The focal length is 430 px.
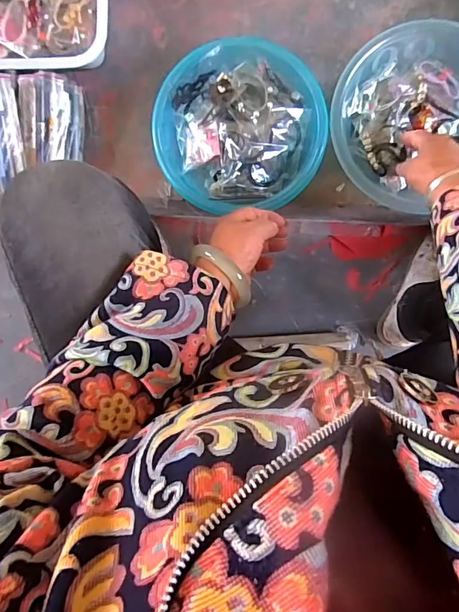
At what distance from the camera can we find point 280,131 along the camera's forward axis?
0.587 m

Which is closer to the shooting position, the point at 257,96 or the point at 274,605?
the point at 274,605

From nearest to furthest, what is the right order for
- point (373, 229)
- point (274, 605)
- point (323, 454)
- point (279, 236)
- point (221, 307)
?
1. point (274, 605)
2. point (323, 454)
3. point (221, 307)
4. point (279, 236)
5. point (373, 229)

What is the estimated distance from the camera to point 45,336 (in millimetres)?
404

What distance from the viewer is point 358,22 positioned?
60.9 cm

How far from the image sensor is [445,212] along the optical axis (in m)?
0.426

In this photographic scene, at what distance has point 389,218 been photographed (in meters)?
0.722

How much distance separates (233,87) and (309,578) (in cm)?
56.1

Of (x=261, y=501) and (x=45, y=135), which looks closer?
(x=261, y=501)

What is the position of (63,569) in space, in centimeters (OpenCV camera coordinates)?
(-7.1, 11.4, 19.4)

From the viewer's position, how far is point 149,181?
643mm

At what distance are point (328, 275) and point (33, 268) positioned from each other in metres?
0.571

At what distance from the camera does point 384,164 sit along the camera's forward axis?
59.3cm

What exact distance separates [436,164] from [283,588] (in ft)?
1.501

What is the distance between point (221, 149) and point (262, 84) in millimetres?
103

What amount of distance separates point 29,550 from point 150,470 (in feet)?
0.212

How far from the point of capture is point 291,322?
0.837m

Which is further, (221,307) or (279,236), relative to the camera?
(279,236)

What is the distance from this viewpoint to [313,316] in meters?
0.835

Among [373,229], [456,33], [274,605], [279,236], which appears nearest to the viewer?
[274,605]

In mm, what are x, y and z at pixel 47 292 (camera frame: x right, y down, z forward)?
(-159, -13, 387)

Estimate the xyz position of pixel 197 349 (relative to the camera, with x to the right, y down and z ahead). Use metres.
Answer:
(-0.026, 0.037, 0.376)

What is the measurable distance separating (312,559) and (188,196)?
19.59 inches
